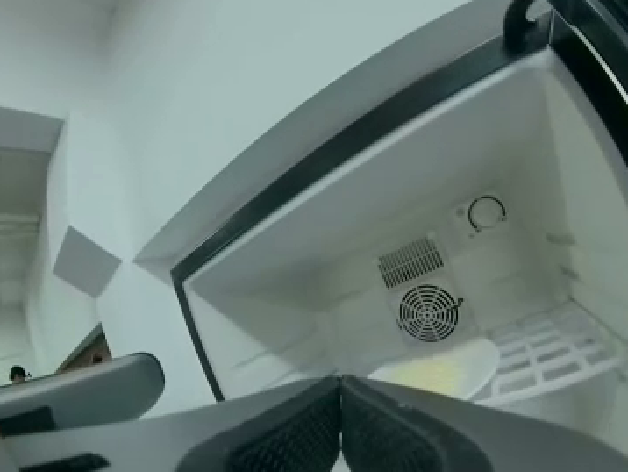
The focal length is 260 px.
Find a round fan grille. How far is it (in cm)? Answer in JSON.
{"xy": [430, 311], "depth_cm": 33.9}
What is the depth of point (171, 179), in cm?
59.2
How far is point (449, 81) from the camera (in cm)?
12.9
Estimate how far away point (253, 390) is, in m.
0.279
